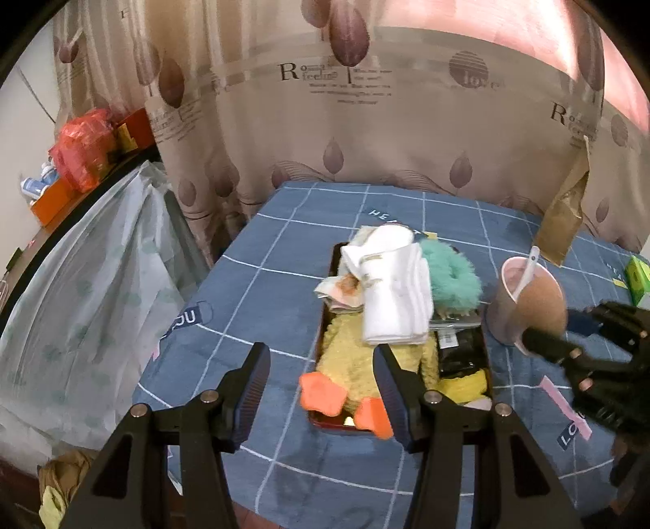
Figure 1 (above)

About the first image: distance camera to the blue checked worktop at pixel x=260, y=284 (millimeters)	365
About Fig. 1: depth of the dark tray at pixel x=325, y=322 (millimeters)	261
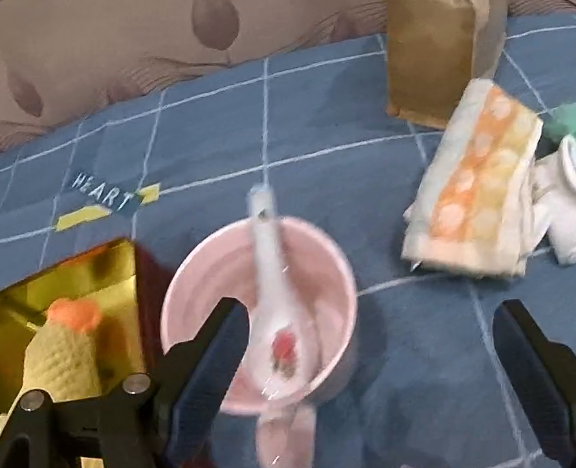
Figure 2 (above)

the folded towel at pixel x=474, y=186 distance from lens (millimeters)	206
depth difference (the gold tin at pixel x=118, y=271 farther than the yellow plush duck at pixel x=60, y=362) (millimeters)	65
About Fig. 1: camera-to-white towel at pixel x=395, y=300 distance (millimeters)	191
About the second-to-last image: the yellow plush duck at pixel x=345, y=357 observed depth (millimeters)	204
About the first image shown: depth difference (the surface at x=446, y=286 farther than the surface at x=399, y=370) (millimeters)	115
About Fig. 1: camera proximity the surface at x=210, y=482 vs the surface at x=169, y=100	surface at x=210, y=482
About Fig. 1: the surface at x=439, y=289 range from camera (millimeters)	209
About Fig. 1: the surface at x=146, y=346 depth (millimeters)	594
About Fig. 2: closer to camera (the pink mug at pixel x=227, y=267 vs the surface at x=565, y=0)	pink mug at pixel x=227, y=267
